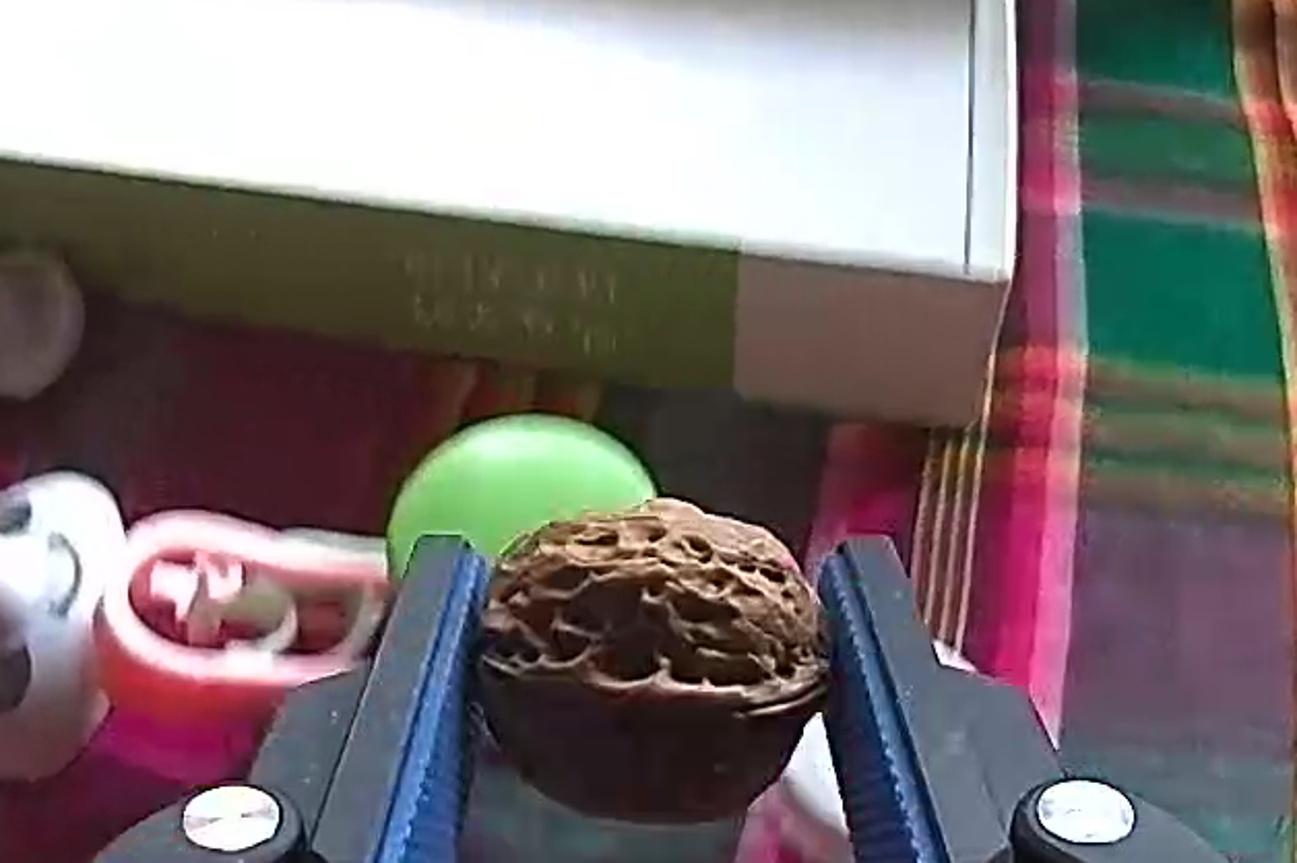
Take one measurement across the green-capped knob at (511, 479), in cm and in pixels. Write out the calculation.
True size ≈ 3.0 cm
Edge pixels: (386, 524), (618, 441)
Apparent size = √((618 − 386)² + (524 − 441)²) = 246 px
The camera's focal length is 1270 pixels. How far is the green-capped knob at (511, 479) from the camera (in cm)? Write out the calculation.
Distance = focal length × true size / apparent size = 1270 × 3.0 / 246 = 15.5 cm
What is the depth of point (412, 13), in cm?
26.9
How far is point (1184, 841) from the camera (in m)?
0.071
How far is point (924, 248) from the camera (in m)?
0.215
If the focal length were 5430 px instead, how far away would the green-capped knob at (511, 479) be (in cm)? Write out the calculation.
Distance = focal length × true size / apparent size = 5430 × 3.0 / 246 = 66.2 cm
